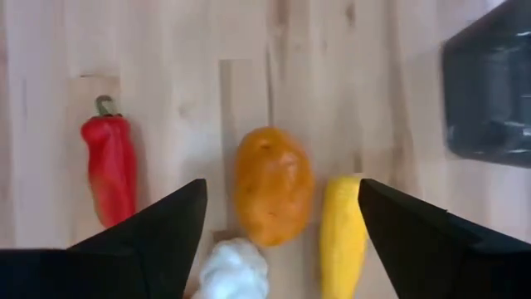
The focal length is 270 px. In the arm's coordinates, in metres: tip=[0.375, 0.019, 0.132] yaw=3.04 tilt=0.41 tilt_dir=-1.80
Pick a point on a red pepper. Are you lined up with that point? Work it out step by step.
Red pepper: at (110, 167)
Going straight down, the gripper lands at: (272, 179)
Offset right in the picture ≈ -0.122 m
Offset up in the picture ≈ 0.008 m
Picture right, in the arm's axes = (cos(yaw), sin(yaw)) = (cos(3.04), sin(3.04)) = (-0.995, 0.101)
Picture up, in the arm's axes = (-sin(yaw), cos(yaw)) = (-0.101, -0.995)
Move = offset right × picture right + offset up × picture up = -0.122 × (-0.995, 0.101) + 0.008 × (-0.101, -0.995) = (0.121, -0.020) m
New position = tip + move = (0.375, 0.019) + (0.121, -0.020) = (0.496, -0.001) m
Distance to move = √(0.121² + (-0.020)²) = 0.123 m
Lined up (within 0.02 m)? 0.123 ≥ 0.02, so no
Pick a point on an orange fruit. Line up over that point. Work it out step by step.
Orange fruit: at (274, 195)
Going straight down, the gripper lands at: (272, 179)
Offset right in the picture ≈ 0.001 m
Offset up in the picture ≈ -0.011 m
Picture right, in the arm's axes = (cos(yaw), sin(yaw)) = (cos(3.04), sin(3.04)) = (-0.995, 0.101)
Picture up, in the arm's axes = (-sin(yaw), cos(yaw)) = (-0.101, -0.995)
Move = offset right × picture right + offset up × picture up = 0.001 × (-0.995, 0.101) + (-0.011) × (-0.101, -0.995) = (0.000, 0.011) m
New position = tip + move = (0.375, 0.019) + (0.000, 0.011) = (0.375, 0.030) m
Distance to move = √(0.000² + 0.011²) = 0.011 m
Lined up before moving (within 0.02 m)? 0.011 < 0.02, so yes
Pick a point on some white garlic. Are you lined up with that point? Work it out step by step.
White garlic: at (233, 266)
Going straight down, the gripper lands at: (272, 179)
Offset right in the picture ≈ -0.028 m
Offset up in the picture ≈ -0.066 m
Picture right, in the arm's axes = (cos(yaw), sin(yaw)) = (cos(3.04), sin(3.04)) = (-0.995, 0.101)
Picture up, in the arm's axes = (-sin(yaw), cos(yaw)) = (-0.101, -0.995)
Move = offset right × picture right + offset up × picture up = -0.028 × (-0.995, 0.101) + (-0.066) × (-0.101, -0.995) = (0.035, 0.063) m
New position = tip + move = (0.375, 0.019) + (0.035, 0.063) = (0.410, 0.082) m
Distance to move = √(0.035² + 0.063²) = 0.072 m
Lined up (within 0.02 m)? 0.072 ≥ 0.02, so no
